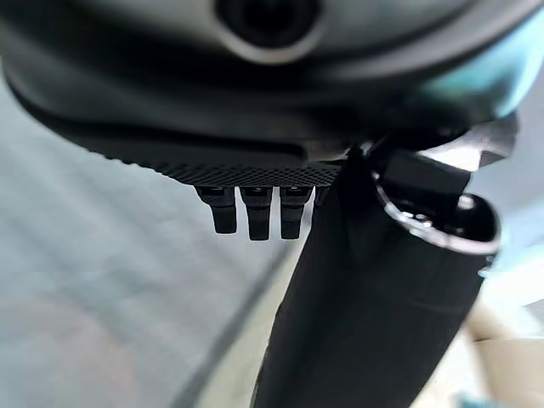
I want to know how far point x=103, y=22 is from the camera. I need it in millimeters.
approximately 43 millimeters
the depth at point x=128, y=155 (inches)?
approximately 2.7 inches
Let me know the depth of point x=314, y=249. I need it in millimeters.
approximately 67 millimeters
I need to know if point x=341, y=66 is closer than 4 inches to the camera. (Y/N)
Y
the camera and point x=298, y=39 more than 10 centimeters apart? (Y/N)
N
